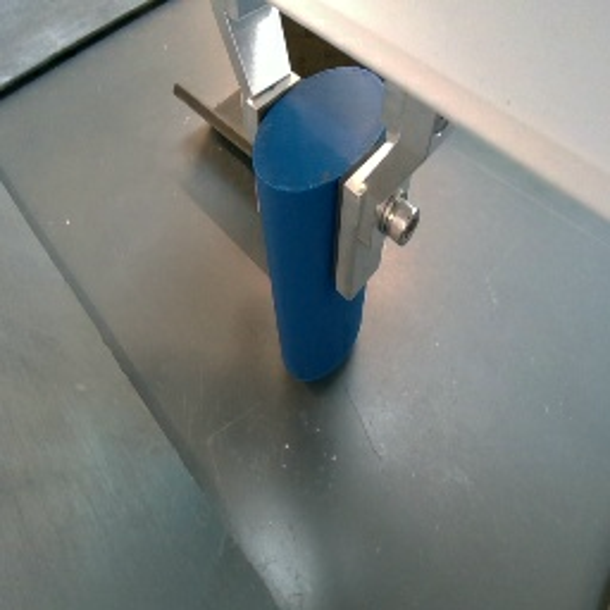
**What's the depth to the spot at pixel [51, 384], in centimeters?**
17.0 centimeters.

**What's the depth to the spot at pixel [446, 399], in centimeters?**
19.7 centimeters.

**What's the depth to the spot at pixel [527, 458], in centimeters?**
18.1 centimeters.

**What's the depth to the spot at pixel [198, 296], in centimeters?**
23.4 centimeters.

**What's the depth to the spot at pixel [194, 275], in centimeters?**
24.2 centimeters.

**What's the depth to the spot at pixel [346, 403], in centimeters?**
19.9 centimeters.

